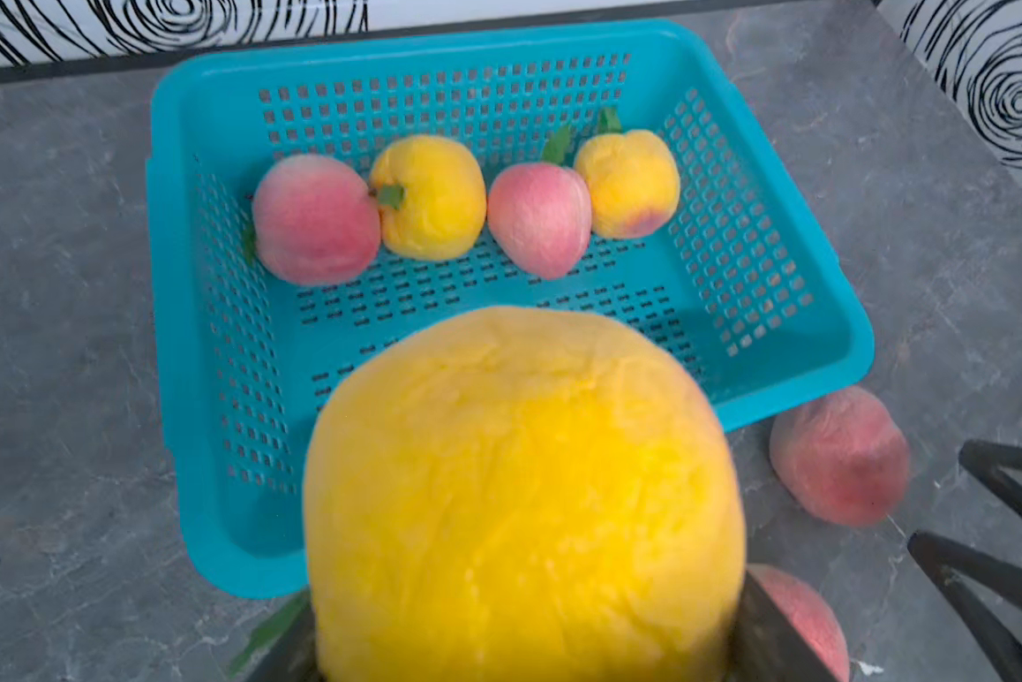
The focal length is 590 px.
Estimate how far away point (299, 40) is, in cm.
52.4
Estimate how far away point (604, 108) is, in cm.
43.9
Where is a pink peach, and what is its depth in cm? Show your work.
Location: (313, 205)
Edge pixels: (253, 223), (378, 216)
Size in the image = sqrt((378 - 253)^2 + (223 - 216)^2) = 125 px
Physical size: about 6.9 cm
Distance = focal length * physical size / size in the image = 590 * 6.9 / 125 = 32.6 cm
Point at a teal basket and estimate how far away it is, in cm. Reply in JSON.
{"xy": [731, 286], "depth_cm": 40.5}
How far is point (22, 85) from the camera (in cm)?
41.7
